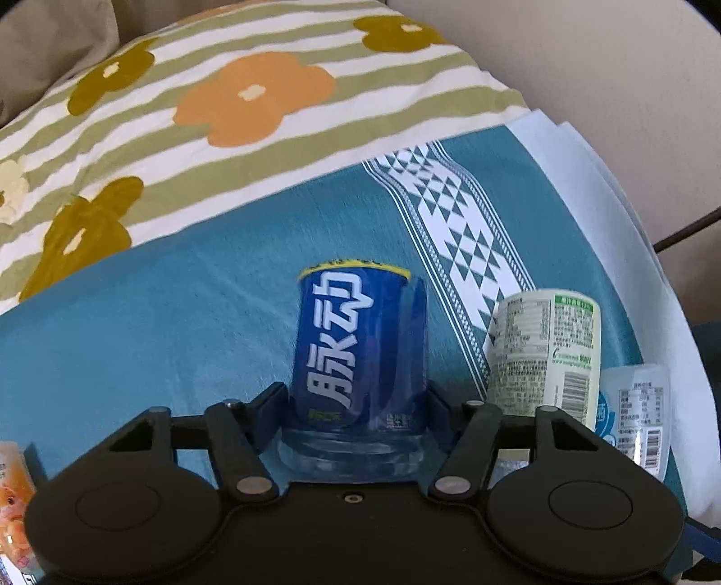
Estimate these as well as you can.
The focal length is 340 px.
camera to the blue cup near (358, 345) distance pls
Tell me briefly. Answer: The blue cup near (358, 345) appears at a camera distance of 12.2 centimeters.
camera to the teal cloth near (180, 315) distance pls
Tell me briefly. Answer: The teal cloth near (180, 315) appears at a camera distance of 18.5 centimeters.
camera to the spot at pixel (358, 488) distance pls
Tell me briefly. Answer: The spot at pixel (358, 488) appears at a camera distance of 6.2 centimeters.
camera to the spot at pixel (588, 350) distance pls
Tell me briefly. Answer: The spot at pixel (588, 350) appears at a camera distance of 12.8 centimeters.
